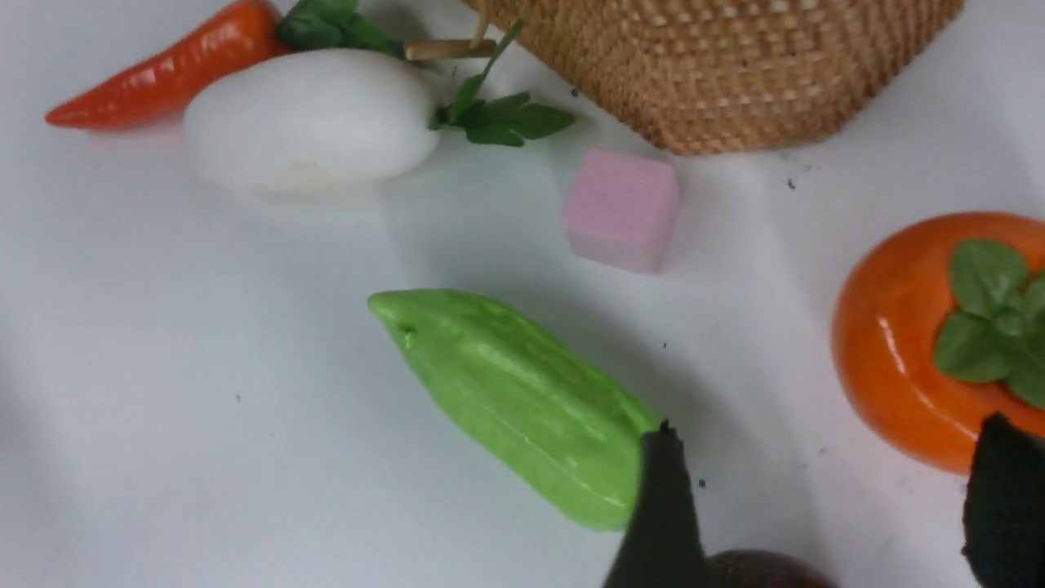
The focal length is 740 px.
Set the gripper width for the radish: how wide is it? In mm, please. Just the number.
56
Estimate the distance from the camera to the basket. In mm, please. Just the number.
249
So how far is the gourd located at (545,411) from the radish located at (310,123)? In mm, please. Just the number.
153
